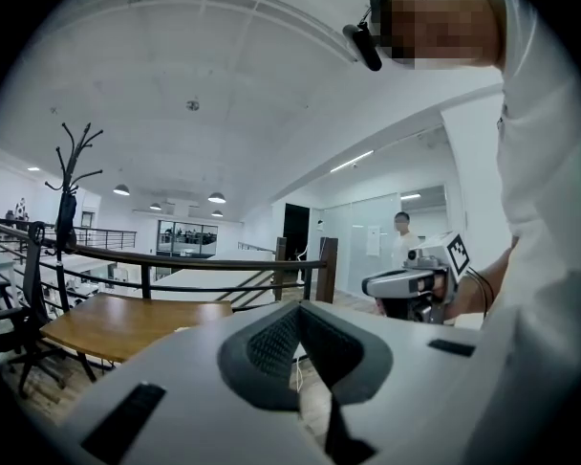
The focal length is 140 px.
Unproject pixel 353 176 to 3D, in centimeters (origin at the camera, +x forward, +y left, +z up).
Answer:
(364.7, -172.0, 154.8)

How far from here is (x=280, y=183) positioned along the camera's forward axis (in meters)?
2.770

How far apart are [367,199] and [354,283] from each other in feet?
6.994

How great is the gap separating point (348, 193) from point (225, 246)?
245.62 inches

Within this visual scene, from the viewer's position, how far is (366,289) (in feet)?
0.590

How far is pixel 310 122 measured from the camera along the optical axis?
1983 millimetres

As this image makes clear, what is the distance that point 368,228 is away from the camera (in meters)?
3.179

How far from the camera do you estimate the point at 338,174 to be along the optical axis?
4.101m

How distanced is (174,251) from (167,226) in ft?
4.143

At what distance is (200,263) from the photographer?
965 millimetres

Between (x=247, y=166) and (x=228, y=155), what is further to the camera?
(x=247, y=166)

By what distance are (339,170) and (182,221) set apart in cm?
727.8

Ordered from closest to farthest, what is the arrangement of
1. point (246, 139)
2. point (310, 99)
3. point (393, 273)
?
point (393, 273)
point (310, 99)
point (246, 139)

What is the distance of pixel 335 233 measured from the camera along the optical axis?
4.104 metres

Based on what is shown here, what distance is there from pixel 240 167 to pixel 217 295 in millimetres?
3952

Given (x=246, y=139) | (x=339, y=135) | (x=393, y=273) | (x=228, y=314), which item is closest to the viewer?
(x=393, y=273)

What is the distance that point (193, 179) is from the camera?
4.992 metres

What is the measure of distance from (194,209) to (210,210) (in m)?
0.801

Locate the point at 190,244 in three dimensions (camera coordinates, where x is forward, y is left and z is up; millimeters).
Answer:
(6381, 4965, -592)

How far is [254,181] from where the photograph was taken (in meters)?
4.743

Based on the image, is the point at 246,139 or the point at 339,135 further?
the point at 246,139

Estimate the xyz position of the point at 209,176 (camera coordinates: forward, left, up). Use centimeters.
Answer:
(494.6, 310.0, 214.4)

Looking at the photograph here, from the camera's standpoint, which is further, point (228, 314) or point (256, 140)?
point (256, 140)
